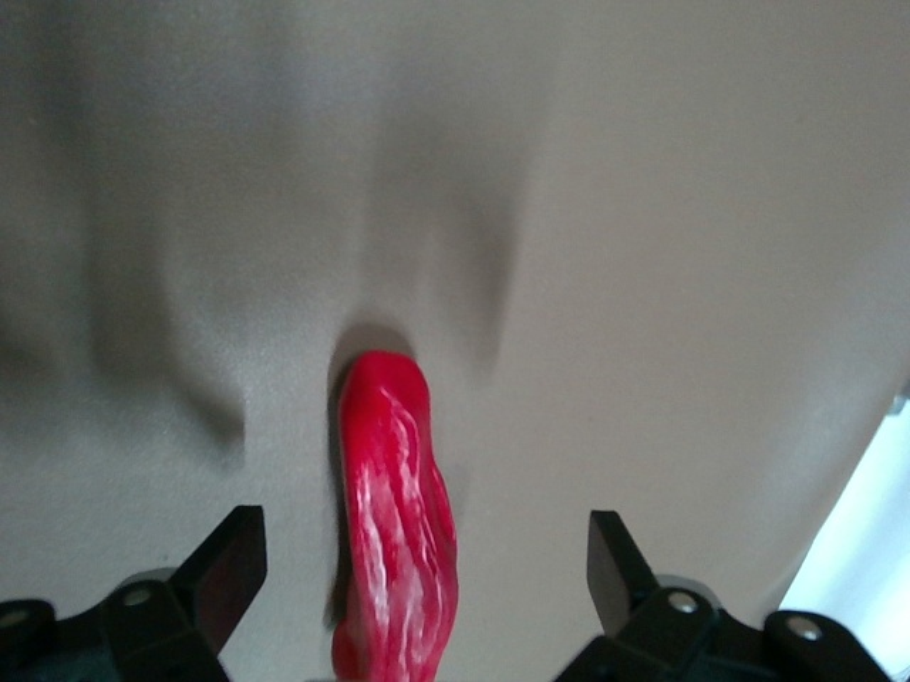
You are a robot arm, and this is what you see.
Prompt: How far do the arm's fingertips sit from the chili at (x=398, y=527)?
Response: Approx. 1.4 centimetres

